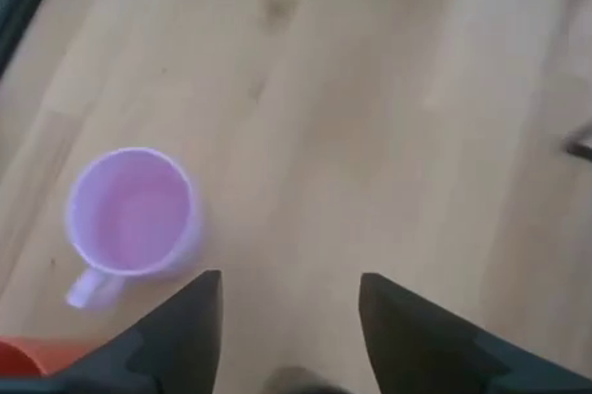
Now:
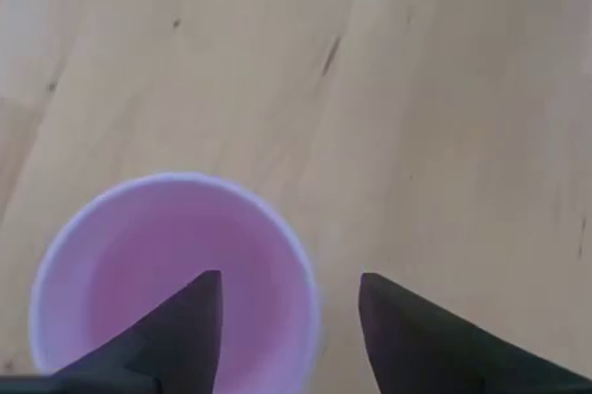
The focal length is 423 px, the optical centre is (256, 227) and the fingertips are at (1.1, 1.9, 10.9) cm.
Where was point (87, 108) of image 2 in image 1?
[109, 120]
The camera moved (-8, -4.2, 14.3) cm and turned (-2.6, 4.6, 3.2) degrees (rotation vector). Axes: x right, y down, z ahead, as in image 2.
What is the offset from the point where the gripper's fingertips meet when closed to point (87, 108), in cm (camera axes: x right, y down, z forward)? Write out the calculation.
In image 1: (109, 120)
Lens distortion: small
With the camera's turn undone = (109, 120) rotated by (2.6, -4.6, -3.2) degrees = (61, 105)
Parallax in x = 61 − 87 = -26 px
Pixels from centre = 61 − 256 = -195 px
Depth = (focal length × move right − pixels from centre × move ahead) / parallax = (423 × (-8) − (-195) × 14.3) / (-26) = (-3384 − (-2788.5)) / (-26) = -595.5 / (-26) = 22.9 cm
Right of the camera = (x − centre x) × depth / focal length = (87 − 256) × 22.9 / 423 = -9.1 cm
Down from the camera = (y − centre y) × depth / focal length = (108 − 227) × 22.9 / 423 = -6.4 cm
From the fingertips = (right, down, depth) − fingertips = (-9.1, -6.4, 22.9) − (1.1, 1.9, 10.9) = (-10.2, -8.3, 12.0) cm
Between the fingers? no
